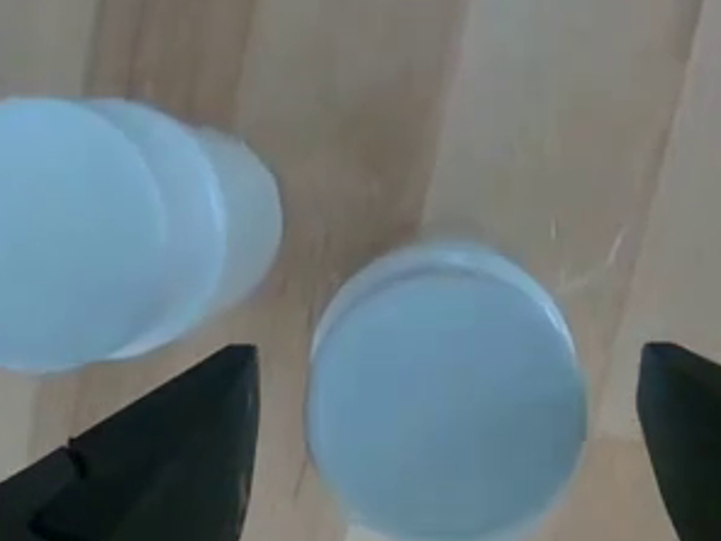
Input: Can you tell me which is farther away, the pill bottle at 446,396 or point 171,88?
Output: Point 171,88
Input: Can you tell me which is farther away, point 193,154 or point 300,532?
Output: Point 300,532
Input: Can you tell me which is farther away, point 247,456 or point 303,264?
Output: Point 303,264
